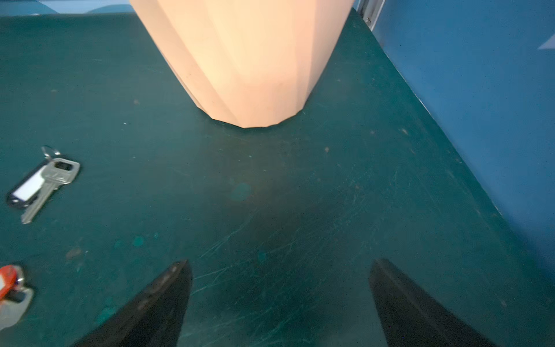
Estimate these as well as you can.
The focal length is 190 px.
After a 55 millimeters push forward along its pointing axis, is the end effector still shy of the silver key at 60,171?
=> yep
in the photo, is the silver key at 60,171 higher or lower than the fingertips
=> higher
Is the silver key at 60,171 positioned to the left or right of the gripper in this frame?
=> left
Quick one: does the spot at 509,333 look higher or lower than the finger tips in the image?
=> lower
